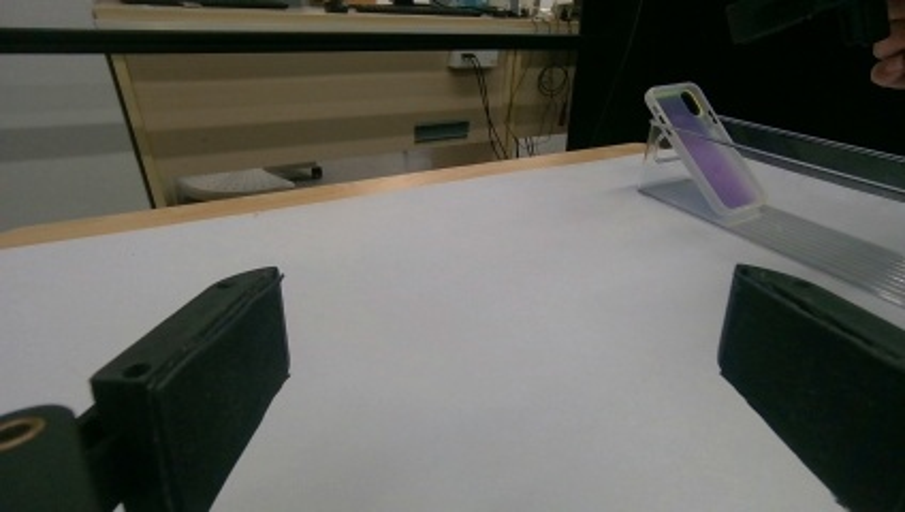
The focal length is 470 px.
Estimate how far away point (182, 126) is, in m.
1.222
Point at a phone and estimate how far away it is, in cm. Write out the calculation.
Position in the image: (677, 101)
Endpoints: (666, 86), (745, 213)
Size in pixels = √((745 - 666)² + (213 - 86)²) = 150 px
Actual size ≈ 14.9 cm
Distance from the camera = focal length × actual size / size in pixels = 470 × 14.9 / 150 = 46.7 cm
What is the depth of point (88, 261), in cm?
31.3
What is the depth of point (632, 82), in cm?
123.3
